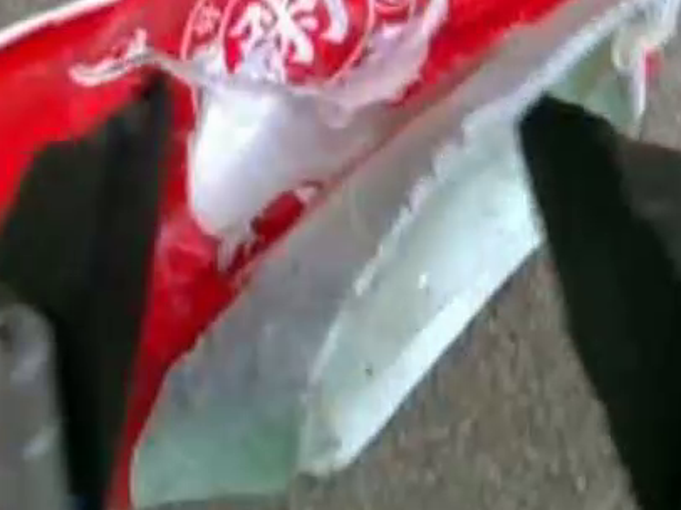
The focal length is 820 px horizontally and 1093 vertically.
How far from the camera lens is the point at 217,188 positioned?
13.1 cm

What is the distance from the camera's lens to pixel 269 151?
0.131 metres

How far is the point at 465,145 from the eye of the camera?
12.3 centimetres

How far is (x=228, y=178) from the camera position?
5.15 inches

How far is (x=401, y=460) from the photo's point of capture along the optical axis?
0.160 m

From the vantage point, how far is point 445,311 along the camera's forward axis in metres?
0.137
